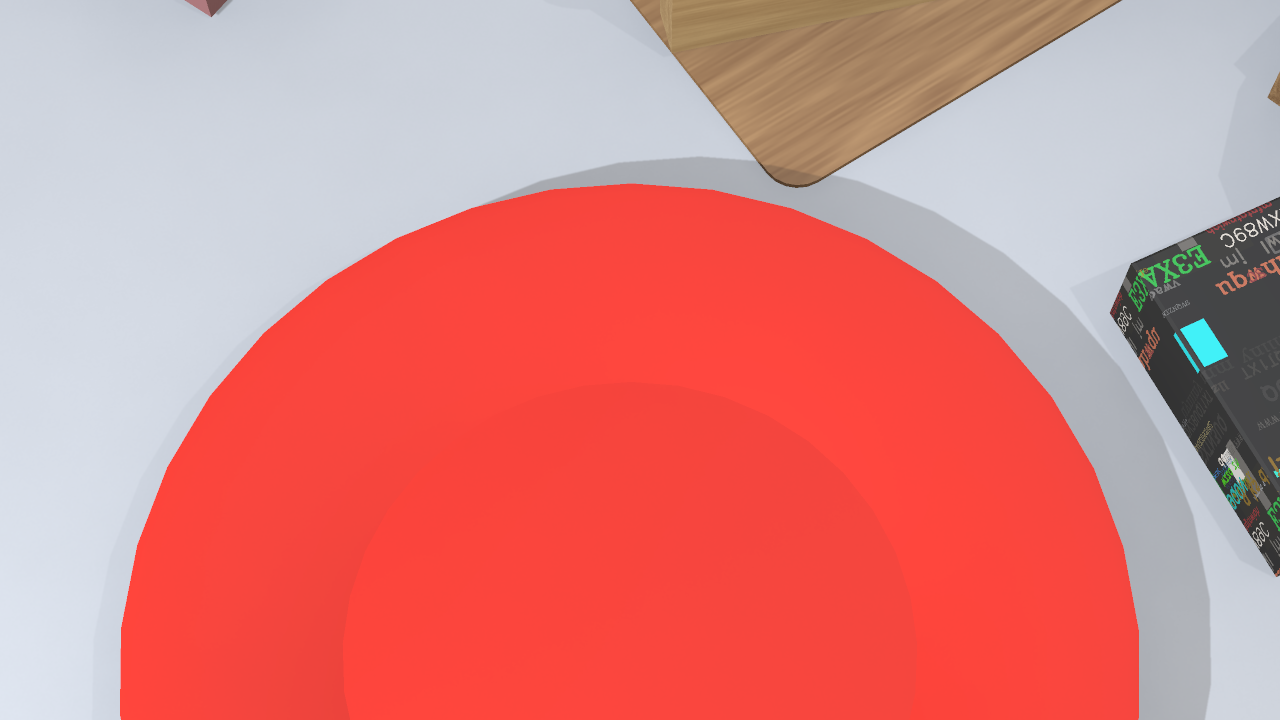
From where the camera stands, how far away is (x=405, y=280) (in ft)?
1.92

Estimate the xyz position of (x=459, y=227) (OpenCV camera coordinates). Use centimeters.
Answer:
(-4.8, -3.5, 59.1)

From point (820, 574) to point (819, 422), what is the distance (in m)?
0.04

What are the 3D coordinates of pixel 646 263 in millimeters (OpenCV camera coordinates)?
(2, -25, 591)

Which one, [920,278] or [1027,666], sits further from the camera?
[920,278]

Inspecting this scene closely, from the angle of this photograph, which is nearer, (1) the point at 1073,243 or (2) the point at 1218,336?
(2) the point at 1218,336

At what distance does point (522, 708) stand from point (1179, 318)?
191mm

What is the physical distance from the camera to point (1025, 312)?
1.963ft

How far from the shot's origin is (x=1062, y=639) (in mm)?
547

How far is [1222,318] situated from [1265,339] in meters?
0.01

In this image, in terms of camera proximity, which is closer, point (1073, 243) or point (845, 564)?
point (845, 564)

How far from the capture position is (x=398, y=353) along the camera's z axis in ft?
1.91

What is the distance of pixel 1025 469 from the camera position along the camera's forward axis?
1.853 feet

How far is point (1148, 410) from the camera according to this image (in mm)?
586

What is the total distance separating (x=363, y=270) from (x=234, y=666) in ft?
0.36

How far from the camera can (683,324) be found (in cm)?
58.7

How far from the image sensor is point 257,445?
568 millimetres

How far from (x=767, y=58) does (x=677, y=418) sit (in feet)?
0.37

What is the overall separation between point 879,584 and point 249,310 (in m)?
0.18

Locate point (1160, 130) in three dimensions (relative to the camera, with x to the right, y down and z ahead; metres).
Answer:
(0.144, -0.064, 0.621)

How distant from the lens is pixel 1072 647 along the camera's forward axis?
0.55 metres
